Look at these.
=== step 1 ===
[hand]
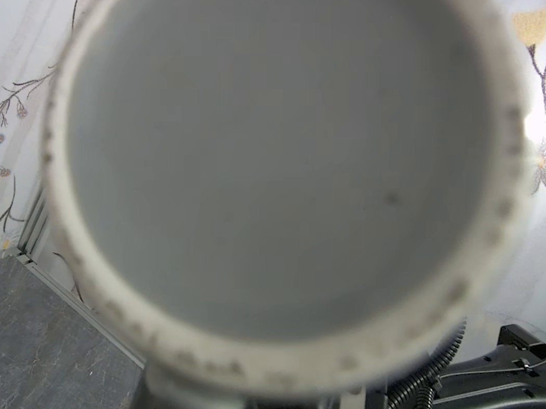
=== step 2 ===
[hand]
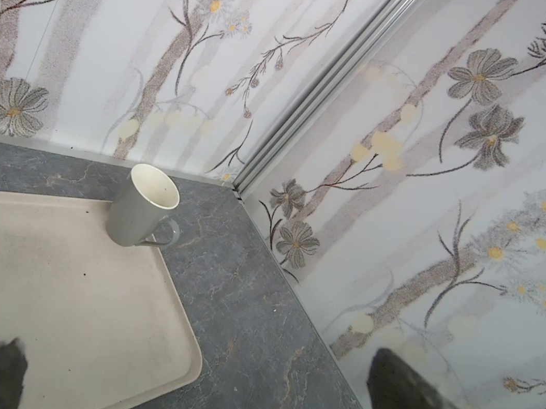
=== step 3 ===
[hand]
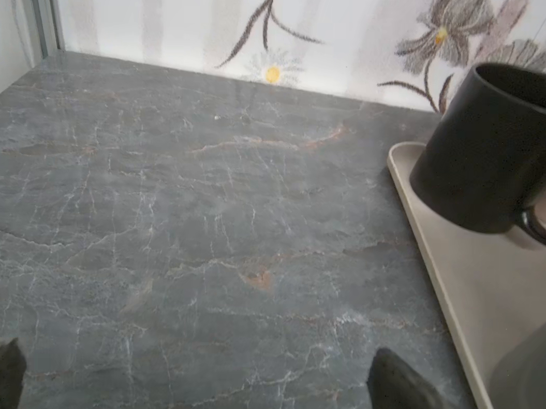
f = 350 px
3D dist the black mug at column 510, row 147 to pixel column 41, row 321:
309 millimetres.
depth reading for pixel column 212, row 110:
362 millimetres.
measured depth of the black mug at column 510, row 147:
267 millimetres.
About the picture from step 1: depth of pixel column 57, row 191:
62 millimetres.
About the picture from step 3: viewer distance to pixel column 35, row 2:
362 millimetres.
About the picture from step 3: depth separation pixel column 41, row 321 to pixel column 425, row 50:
287 millimetres.
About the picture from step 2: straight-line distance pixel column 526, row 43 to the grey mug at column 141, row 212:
701 millimetres.
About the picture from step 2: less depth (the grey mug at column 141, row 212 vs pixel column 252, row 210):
The grey mug at column 141, row 212.
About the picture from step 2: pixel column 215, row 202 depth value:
788 millimetres.
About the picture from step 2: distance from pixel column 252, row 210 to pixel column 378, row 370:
873 millimetres.
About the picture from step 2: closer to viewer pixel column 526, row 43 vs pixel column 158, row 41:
Pixel column 158, row 41.
